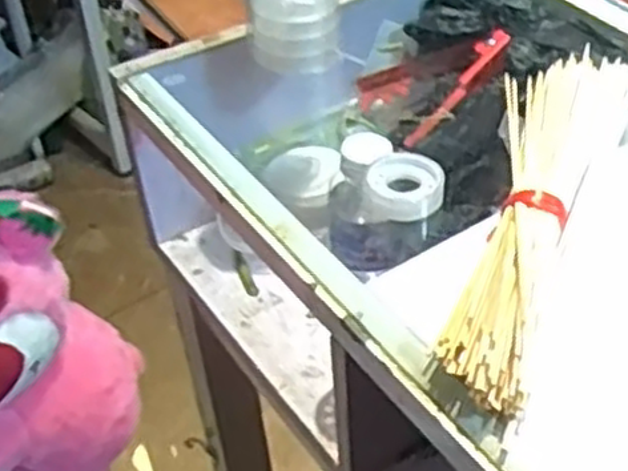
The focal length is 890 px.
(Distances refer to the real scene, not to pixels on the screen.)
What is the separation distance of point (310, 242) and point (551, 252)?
149 mm

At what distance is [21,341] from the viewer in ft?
1.742

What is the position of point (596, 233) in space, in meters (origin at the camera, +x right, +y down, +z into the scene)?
(0.170, -0.001, 0.518)

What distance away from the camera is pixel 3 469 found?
0.561m

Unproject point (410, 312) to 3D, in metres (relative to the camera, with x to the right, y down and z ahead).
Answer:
(0.054, 0.043, 0.495)

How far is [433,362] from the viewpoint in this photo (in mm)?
467

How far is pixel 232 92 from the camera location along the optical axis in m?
0.743

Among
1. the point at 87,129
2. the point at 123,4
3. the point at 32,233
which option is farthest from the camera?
the point at 123,4

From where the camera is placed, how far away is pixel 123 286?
1584 millimetres

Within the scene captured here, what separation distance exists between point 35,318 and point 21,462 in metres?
0.096

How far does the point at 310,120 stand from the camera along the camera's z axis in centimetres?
79.4

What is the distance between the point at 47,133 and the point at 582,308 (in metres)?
1.496

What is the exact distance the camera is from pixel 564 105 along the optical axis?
0.580 meters

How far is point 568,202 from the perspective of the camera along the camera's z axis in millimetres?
533

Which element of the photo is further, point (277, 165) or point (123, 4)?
point (123, 4)

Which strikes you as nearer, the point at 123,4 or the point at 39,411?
the point at 39,411

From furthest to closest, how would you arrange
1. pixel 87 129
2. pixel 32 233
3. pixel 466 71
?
pixel 87 129
pixel 466 71
pixel 32 233

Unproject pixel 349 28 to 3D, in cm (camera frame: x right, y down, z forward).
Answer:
(3.1, -17.9, 77.0)

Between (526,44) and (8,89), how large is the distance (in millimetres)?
1305

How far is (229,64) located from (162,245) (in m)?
0.169

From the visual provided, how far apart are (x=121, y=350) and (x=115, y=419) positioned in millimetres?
52

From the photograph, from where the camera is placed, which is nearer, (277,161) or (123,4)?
(277,161)

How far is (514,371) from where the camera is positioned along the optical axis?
43.2 cm
